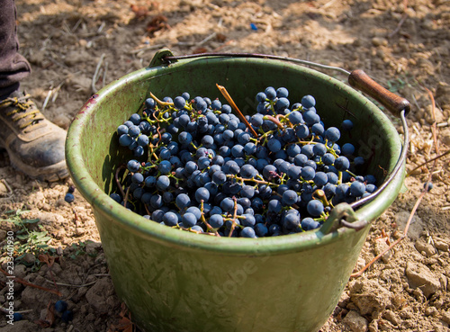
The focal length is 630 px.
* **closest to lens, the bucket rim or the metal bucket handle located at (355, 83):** bucket rim
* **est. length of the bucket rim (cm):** 27
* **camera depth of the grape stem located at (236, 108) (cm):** 71
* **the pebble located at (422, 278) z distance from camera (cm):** 75
